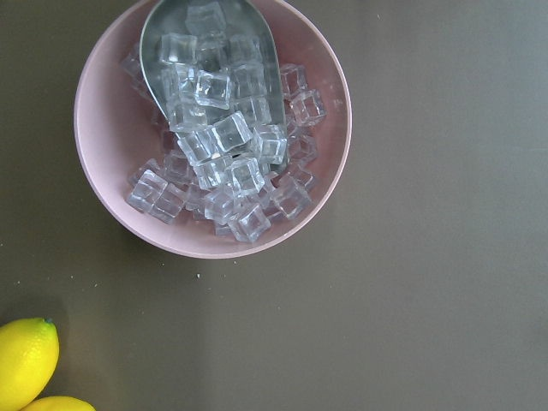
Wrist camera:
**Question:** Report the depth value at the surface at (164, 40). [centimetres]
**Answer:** 28.9 centimetres

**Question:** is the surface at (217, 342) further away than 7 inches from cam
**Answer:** yes

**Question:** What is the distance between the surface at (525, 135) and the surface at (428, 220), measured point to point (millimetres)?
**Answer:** 129 millimetres

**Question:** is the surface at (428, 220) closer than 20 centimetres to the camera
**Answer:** no

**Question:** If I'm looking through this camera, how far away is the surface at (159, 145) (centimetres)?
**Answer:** 36.4 centimetres

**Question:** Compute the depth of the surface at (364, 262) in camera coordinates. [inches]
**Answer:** 15.3 inches

